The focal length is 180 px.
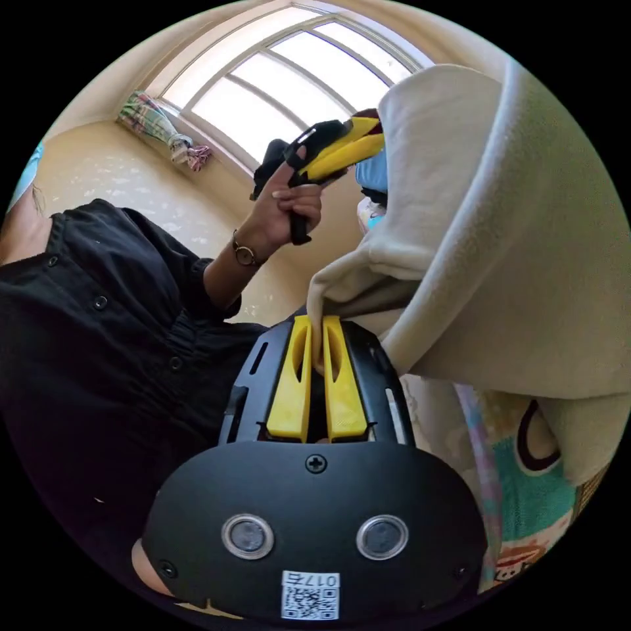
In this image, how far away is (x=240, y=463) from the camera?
43 millimetres

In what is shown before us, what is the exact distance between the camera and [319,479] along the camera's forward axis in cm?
4.1

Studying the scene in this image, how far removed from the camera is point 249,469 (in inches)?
1.65

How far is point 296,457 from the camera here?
46mm

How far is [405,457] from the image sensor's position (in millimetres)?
44

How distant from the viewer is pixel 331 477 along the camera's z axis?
41mm

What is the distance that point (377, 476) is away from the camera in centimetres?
4.0

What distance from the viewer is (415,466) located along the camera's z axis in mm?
41
